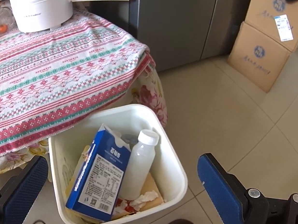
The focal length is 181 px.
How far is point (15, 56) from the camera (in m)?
0.45
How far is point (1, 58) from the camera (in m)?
0.45
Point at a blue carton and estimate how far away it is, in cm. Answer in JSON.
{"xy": [99, 173], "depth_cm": 30.3}
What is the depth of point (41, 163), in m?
0.08
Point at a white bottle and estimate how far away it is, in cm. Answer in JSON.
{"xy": [140, 164], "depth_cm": 35.3}
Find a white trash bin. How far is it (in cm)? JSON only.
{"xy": [174, 171], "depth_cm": 31.4}
